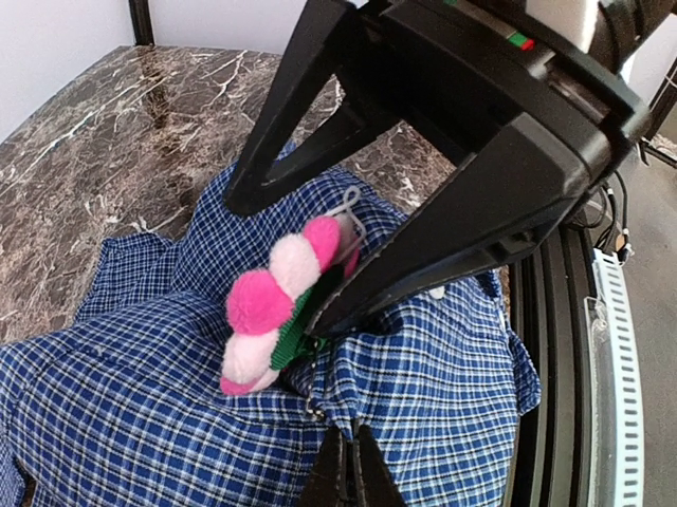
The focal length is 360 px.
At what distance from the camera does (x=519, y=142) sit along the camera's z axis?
0.217 ft

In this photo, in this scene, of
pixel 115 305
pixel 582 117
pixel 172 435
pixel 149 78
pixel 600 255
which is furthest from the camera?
pixel 149 78

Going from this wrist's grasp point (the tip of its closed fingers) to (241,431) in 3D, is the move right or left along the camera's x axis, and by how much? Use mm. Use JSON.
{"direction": "left", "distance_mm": 30}

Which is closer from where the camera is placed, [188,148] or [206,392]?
[206,392]

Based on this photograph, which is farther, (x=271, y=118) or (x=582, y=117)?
(x=271, y=118)

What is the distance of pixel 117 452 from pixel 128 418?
1.2 cm

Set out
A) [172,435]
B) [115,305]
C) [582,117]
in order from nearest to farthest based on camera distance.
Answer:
[582,117], [172,435], [115,305]

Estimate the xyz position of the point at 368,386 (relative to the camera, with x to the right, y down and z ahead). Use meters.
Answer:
(0.010, 0.039, 0.099)

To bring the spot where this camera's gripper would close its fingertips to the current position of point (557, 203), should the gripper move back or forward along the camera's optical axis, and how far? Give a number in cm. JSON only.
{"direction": "back", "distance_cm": 2.9}

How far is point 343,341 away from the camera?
4.14 inches

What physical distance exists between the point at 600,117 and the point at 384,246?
0.06 metres

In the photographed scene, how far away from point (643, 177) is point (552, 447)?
1.624ft

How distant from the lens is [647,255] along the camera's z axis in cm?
34.1

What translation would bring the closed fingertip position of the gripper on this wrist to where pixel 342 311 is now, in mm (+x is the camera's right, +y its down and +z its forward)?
(0, -38, 2)

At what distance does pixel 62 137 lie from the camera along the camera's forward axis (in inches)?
15.08

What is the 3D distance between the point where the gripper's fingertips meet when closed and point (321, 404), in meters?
0.01

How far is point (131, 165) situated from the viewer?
1.166 ft

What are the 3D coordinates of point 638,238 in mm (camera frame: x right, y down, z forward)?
(397, -18, 355)

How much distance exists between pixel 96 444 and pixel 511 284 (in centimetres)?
32.7

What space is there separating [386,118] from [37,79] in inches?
24.32

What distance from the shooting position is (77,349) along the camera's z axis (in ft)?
0.36

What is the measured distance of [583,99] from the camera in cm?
6.6

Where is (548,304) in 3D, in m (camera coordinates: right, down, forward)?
(0.201, 0.049, 0.295)

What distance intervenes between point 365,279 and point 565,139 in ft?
0.19

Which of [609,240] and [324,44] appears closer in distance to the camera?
[324,44]

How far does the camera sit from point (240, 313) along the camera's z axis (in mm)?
91

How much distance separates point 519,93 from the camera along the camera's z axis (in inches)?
2.63
